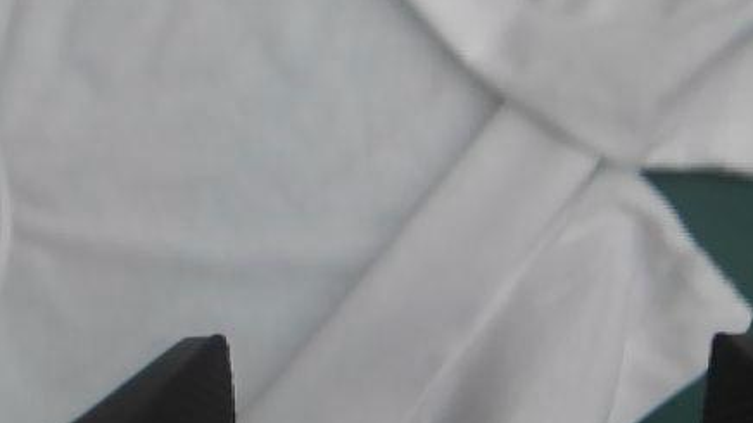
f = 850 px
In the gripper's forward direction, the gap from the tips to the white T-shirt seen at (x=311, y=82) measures eight inches.
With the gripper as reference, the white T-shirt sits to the left.
